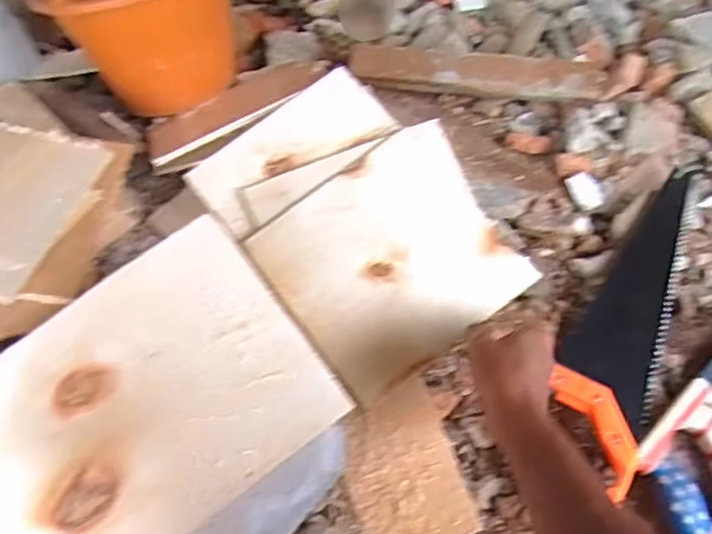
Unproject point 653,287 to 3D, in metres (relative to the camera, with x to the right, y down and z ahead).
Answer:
(0.319, 0.022, 0.703)

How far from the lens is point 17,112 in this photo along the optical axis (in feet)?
2.652

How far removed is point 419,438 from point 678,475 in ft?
0.784

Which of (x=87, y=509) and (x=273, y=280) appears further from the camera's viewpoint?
(x=273, y=280)

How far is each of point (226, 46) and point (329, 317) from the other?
1.339ft

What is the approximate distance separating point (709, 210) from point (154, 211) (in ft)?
2.225

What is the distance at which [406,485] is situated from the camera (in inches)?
24.01

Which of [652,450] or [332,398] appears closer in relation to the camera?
[332,398]

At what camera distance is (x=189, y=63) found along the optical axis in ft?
2.695

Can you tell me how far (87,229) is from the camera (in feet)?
2.235

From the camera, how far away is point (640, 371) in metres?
0.658

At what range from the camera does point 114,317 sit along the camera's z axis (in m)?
0.555

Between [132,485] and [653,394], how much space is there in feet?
1.606

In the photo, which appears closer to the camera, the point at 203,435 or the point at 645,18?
the point at 203,435

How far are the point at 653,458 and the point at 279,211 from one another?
44.6cm

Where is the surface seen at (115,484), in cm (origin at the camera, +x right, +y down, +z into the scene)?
(-19.0, 17.1, 51.6)

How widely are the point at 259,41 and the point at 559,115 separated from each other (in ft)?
1.485

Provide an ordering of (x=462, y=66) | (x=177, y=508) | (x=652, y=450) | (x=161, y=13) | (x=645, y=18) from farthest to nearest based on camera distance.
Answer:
(x=645, y=18)
(x=462, y=66)
(x=161, y=13)
(x=652, y=450)
(x=177, y=508)

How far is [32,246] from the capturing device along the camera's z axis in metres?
0.634

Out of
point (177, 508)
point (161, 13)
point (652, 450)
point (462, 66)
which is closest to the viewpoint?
point (177, 508)

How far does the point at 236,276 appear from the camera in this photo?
0.560m

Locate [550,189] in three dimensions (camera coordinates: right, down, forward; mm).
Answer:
(242, -96, 815)

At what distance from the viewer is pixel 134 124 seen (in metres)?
0.845
